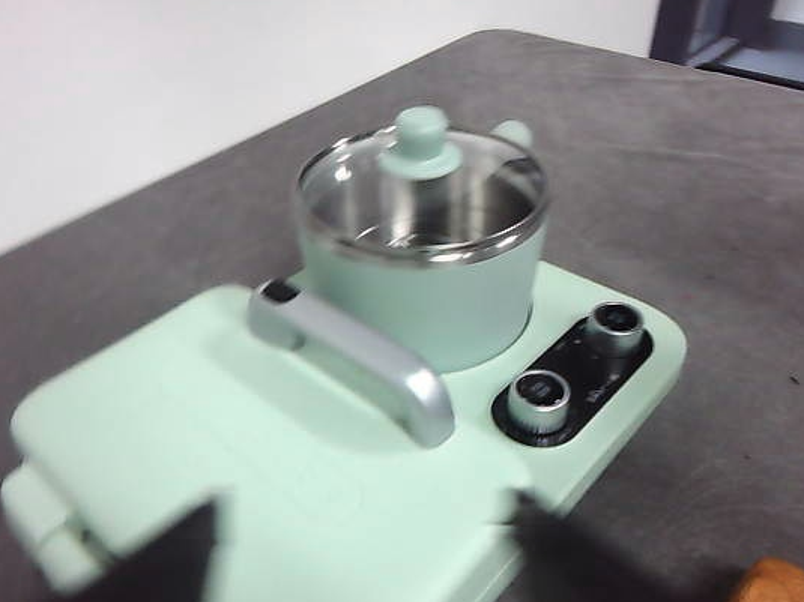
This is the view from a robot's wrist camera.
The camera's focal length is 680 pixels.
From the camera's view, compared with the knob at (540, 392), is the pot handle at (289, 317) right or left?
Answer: left
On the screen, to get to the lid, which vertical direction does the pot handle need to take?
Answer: up
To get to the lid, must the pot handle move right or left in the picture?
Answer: right
